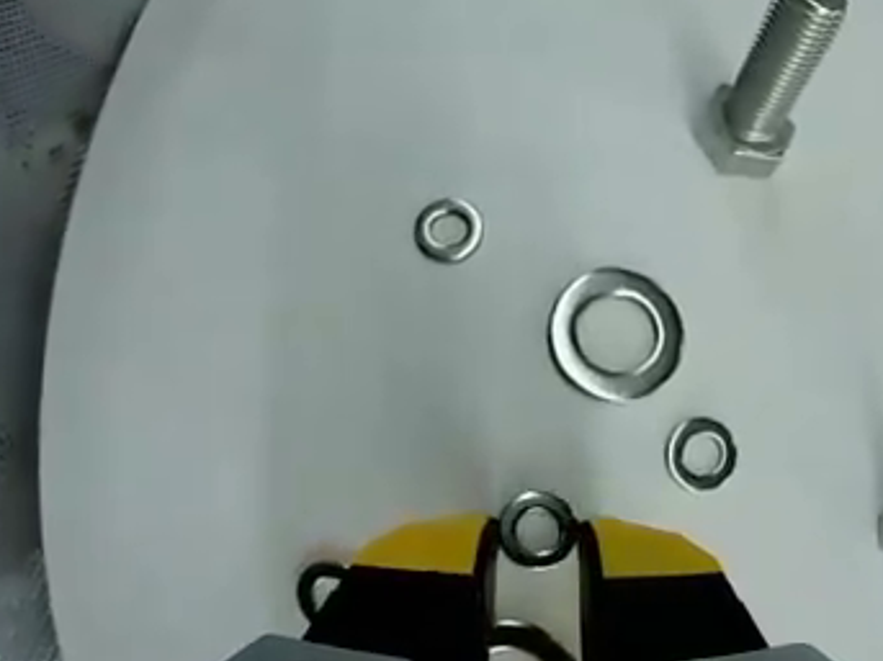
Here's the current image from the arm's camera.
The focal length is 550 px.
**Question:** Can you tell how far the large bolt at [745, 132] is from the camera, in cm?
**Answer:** 14.7 centimeters.

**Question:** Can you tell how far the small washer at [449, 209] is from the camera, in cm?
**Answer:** 15.2 centimeters.

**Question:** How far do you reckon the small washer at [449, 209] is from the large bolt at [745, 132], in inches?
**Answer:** 3.5 inches.

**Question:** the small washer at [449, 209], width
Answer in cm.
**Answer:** 1.9 centimeters.

